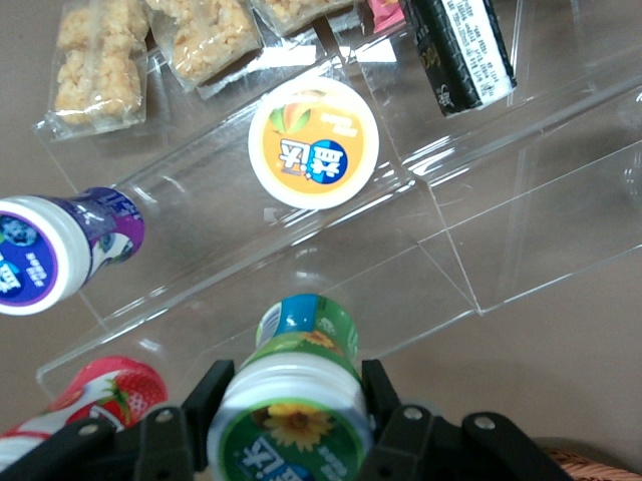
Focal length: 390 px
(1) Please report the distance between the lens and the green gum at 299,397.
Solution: 0.11 meters, roughly.
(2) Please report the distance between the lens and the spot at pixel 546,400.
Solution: 0.37 meters, roughly.
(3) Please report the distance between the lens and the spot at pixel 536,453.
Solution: 0.09 meters, roughly.
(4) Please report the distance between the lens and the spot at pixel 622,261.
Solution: 0.34 meters, roughly.
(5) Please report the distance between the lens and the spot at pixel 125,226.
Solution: 0.23 meters, roughly.
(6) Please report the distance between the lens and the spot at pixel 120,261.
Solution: 0.24 meters, roughly.
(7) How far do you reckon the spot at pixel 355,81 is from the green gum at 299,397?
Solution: Just about 0.26 meters.
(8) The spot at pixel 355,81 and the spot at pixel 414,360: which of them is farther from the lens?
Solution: The spot at pixel 414,360 lies farther out.
